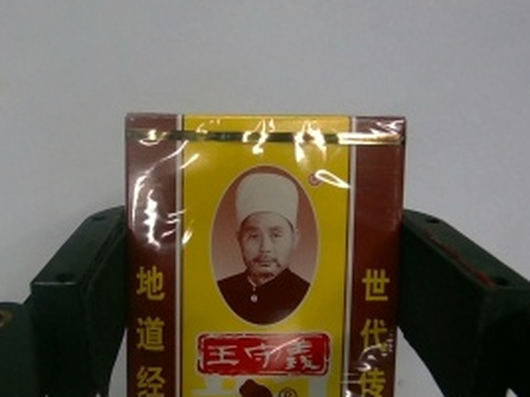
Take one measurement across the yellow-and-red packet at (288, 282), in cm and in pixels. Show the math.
Physical size: about 5.3 cm
Edge pixels: (129, 282), (396, 282)
Size in pixels = 396 - 129 = 267 px
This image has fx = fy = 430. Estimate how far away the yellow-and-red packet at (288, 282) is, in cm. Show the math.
Depth = focal length * physical size / size in pixels = 430 * 5.3 / 267 = 8.5 cm
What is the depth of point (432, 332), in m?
0.076
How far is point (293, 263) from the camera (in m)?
0.084
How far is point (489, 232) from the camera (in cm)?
16.5
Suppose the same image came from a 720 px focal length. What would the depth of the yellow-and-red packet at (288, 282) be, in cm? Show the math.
Depth = focal length * physical size / size in pixels = 720 * 5.3 / 267 = 14.3 cm
